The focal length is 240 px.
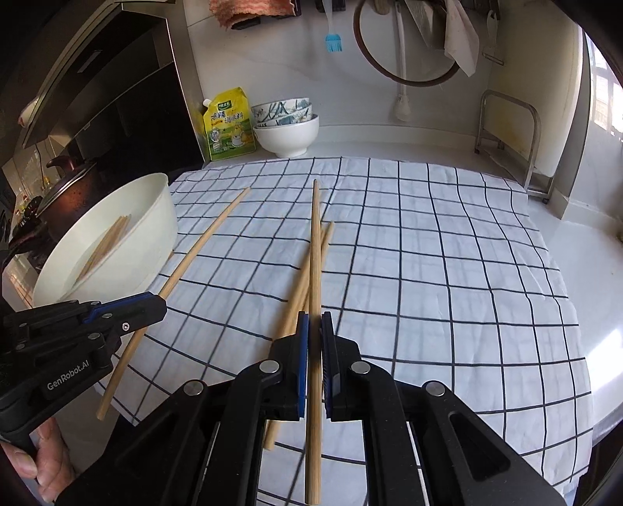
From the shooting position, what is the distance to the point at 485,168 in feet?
1.181

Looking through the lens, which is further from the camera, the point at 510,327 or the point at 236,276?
the point at 236,276

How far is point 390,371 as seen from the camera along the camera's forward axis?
0.496 feet

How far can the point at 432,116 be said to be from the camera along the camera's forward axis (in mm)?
406

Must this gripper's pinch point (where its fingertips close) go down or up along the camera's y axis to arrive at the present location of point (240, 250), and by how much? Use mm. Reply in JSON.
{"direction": "up", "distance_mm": 54}

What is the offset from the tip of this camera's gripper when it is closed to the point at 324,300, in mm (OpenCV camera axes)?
(9, -7, 73)

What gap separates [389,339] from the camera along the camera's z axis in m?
0.169

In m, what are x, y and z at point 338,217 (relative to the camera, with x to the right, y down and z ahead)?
(0.030, -0.057, 0.281)

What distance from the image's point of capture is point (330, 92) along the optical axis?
42.0cm

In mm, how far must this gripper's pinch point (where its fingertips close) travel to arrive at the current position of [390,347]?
71

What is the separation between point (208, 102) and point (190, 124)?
80 mm

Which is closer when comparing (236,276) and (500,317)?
(500,317)

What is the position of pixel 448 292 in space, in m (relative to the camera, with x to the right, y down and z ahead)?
(0.121, 0.024, 0.189)

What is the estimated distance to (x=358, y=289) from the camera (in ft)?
0.674

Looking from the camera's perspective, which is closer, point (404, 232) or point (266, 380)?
point (266, 380)

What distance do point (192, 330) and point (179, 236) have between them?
0.174 metres

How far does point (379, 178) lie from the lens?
33.3 cm

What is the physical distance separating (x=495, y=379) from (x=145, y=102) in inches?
30.59

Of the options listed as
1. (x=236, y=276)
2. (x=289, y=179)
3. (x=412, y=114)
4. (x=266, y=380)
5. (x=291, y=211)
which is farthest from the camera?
(x=412, y=114)

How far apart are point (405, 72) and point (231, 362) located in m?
0.566

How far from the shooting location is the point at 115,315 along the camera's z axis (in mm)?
99

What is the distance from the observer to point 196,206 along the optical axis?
1.185 ft

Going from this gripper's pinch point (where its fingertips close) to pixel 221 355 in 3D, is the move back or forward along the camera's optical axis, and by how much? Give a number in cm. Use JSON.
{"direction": "forward", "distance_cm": 4.5}

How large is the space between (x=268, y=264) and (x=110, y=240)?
0.966ft

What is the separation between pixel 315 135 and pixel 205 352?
42.4 centimetres

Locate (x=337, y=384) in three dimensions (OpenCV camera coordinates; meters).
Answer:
(0.008, 0.039, 0.071)

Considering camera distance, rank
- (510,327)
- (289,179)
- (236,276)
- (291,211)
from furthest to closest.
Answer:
1. (289,179)
2. (291,211)
3. (236,276)
4. (510,327)
